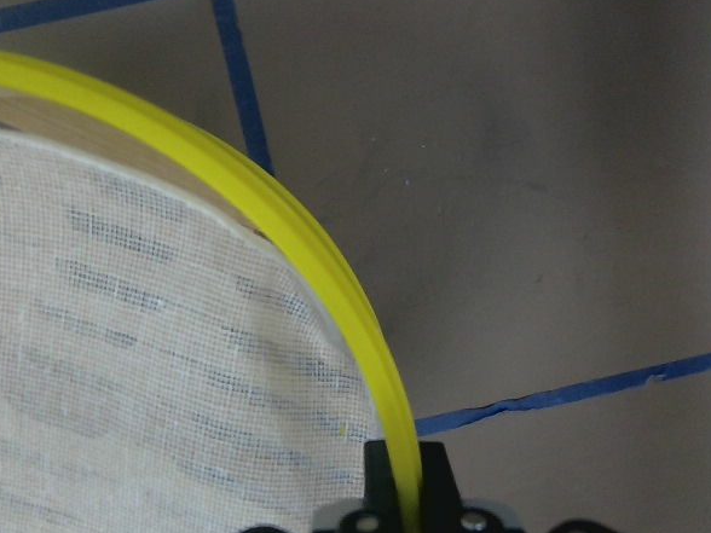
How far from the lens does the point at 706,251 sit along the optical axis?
0.29 metres

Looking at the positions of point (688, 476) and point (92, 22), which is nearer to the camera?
point (92, 22)

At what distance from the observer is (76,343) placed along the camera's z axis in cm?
17.3

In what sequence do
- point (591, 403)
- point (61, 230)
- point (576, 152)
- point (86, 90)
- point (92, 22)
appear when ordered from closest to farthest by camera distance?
point (86, 90) → point (61, 230) → point (92, 22) → point (576, 152) → point (591, 403)

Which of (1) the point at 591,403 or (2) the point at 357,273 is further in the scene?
(1) the point at 591,403

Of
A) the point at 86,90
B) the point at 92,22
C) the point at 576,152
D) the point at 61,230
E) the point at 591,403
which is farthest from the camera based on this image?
the point at 591,403

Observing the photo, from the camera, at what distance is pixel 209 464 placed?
0.577ft

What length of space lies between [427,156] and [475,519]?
7.57 inches

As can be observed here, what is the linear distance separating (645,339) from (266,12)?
0.25 m

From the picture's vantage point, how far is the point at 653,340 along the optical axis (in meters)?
0.30

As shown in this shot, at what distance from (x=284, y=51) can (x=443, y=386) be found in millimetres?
184

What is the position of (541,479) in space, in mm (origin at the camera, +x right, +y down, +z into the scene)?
(103, 118, 310)

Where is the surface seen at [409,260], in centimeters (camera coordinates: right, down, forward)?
(2.7, -0.3, 28.3)

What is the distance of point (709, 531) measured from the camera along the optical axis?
0.32m

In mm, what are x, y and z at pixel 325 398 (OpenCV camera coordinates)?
(-9, 38, 162)

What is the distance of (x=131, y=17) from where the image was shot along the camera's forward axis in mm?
255

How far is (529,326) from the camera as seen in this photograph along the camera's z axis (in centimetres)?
29.3

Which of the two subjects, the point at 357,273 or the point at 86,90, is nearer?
the point at 86,90

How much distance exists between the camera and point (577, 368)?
29.8cm

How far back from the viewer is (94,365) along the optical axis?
0.574ft

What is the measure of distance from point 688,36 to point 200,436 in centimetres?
28.2

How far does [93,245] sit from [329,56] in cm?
14.9

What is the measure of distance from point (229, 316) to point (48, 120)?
6.9cm
